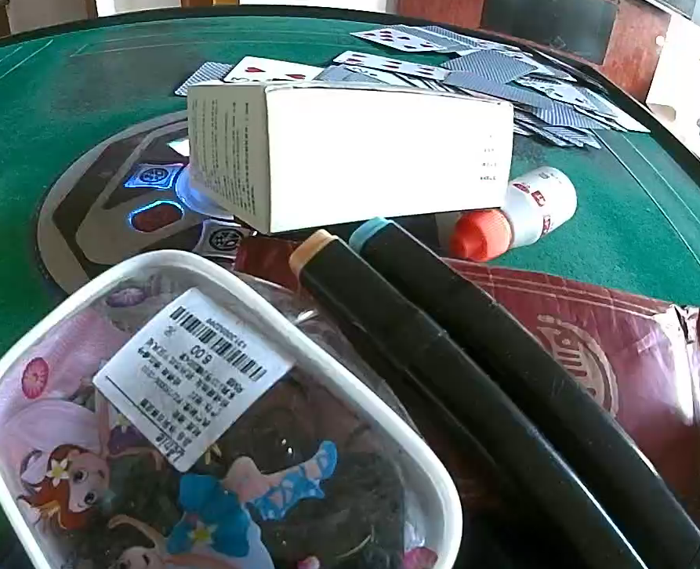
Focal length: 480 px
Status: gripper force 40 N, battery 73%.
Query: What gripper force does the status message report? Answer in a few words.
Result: 40 N
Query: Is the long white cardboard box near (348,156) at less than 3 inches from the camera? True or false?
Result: false
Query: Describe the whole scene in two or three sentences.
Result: A green felt table with a dark rim holds a white box, a small white bottle with a red-orange cap, a shiny dark red packet and a scattered pile of playing cards. In the foreground are a white-rimmed plastic container with cartoon fairy pictures and a barcode label, and two black marker-like sticks, one with an orange end and one with a blue end. Wooden panelling and a dark screen-like panel are visible in the background.
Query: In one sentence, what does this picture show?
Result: It shows a green card table with scattered playing cards, a white box, a small capped bottle, a dark red packet, two black marker-like sticks and a plastic container decorated with cartoon fairies.
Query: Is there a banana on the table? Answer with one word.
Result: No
